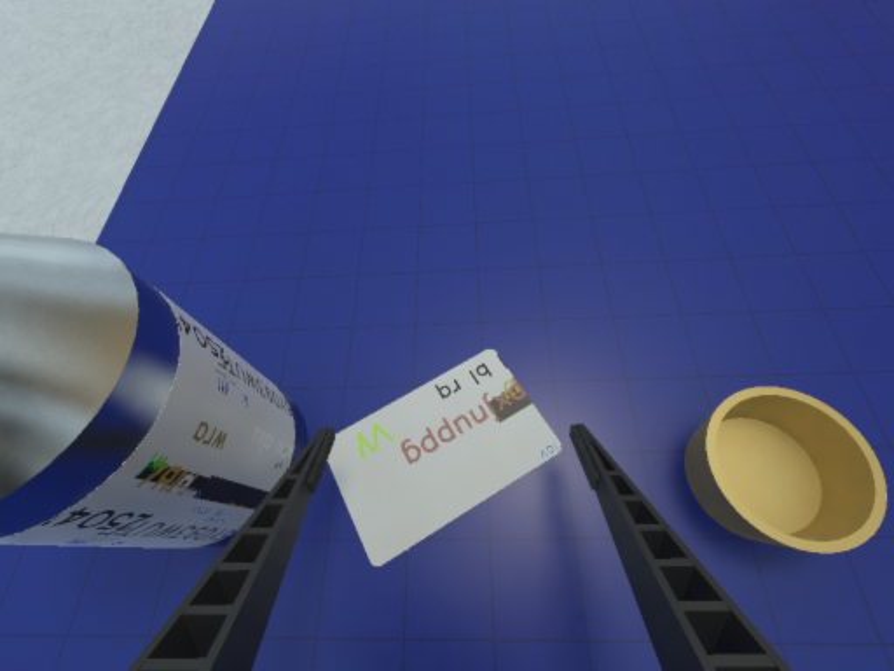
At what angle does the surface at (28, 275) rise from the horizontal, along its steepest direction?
54°
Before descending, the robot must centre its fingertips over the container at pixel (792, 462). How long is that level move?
0.111 meters
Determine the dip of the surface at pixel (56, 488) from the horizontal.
90°
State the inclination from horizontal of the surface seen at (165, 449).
90°
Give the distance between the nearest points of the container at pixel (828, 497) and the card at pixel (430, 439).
0.046 meters
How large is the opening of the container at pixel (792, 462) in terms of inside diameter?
0.046 meters
